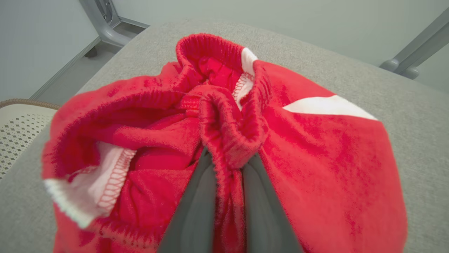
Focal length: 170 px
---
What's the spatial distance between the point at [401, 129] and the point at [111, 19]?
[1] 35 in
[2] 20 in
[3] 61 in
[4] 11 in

1

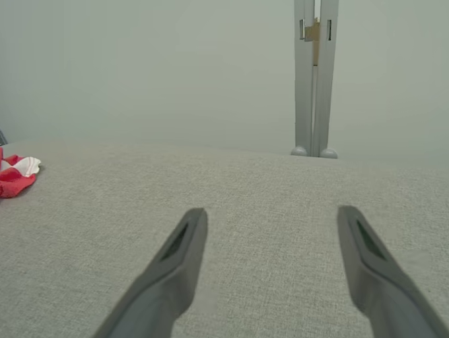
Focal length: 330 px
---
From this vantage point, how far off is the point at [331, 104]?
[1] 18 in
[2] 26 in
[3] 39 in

2

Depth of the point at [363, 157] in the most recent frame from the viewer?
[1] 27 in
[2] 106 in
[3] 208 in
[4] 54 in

1

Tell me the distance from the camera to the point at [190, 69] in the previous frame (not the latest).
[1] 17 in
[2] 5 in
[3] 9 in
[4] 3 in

2

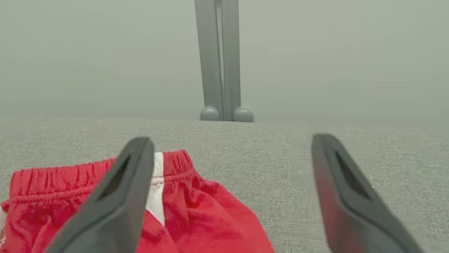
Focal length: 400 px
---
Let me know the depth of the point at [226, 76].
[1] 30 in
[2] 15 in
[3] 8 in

1

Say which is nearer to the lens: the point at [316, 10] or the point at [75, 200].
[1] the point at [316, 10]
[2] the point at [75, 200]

2

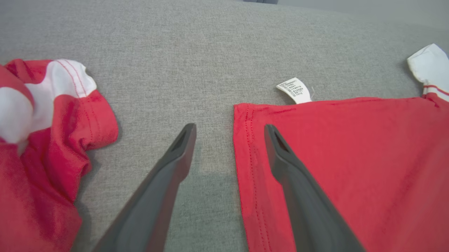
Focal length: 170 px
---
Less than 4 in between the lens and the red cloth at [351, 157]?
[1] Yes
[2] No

2

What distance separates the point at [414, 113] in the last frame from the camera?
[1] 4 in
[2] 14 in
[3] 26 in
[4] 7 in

4

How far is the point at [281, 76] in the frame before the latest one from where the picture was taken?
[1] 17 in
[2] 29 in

2

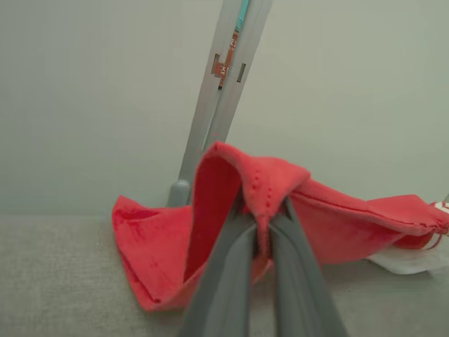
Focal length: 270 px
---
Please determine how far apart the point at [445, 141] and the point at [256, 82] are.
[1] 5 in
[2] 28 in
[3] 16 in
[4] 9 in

2

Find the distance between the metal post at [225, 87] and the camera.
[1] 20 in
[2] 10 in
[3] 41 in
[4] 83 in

1

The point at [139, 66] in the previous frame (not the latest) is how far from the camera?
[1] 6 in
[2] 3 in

1

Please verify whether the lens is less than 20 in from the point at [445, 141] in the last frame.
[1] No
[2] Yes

1

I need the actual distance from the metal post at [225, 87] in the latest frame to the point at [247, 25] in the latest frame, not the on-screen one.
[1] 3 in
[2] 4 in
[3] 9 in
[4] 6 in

2

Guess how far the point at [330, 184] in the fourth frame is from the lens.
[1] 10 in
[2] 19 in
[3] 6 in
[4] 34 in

3

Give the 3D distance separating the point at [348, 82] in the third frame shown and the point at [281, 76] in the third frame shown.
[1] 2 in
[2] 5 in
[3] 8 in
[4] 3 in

2

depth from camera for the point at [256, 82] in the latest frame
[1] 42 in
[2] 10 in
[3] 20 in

3

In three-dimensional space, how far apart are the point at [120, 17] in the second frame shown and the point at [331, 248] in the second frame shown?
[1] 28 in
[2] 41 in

1

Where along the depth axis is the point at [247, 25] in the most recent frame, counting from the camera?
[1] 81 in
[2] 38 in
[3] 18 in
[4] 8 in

3

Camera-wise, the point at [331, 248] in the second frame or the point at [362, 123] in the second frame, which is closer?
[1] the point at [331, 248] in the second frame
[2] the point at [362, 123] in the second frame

1

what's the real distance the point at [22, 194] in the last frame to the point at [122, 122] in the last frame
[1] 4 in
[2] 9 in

2

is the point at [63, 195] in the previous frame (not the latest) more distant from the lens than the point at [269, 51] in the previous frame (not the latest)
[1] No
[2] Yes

1

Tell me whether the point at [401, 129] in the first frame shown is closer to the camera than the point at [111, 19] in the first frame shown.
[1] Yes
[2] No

1

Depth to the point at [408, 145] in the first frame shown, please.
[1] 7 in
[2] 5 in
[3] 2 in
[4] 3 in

1

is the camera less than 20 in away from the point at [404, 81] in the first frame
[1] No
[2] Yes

2

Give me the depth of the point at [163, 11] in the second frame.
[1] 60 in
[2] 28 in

2

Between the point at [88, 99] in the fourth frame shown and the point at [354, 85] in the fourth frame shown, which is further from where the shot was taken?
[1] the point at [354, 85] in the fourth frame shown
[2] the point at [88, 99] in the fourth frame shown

1

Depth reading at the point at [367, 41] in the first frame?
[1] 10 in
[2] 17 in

2

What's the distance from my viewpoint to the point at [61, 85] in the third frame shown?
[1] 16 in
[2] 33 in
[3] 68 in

2

